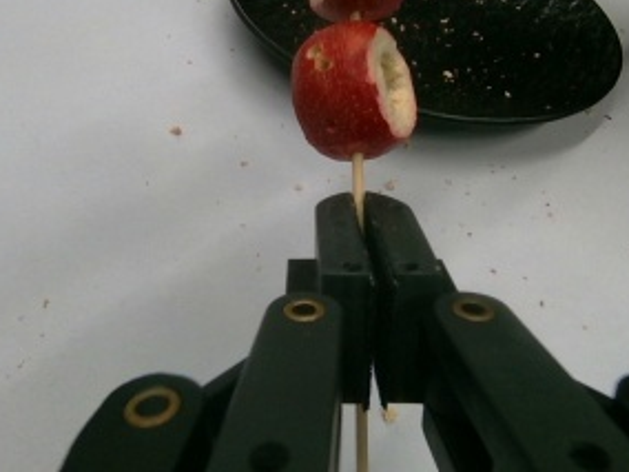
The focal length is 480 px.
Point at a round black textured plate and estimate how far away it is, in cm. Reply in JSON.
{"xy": [506, 34], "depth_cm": 26.2}
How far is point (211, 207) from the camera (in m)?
0.174
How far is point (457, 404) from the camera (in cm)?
6.8
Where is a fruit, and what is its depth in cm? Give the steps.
Position in the image: (351, 78)
Opposite edges: (330, 25), (373, 156)
Apparent size = √((373 − 330)² + (156 − 25)²) = 138 px
Physical size ≈ 2.7 cm
Depth = focal length × physical size / apparent size = 480 × 2.7 / 138 = 9.4 cm
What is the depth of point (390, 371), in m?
0.078
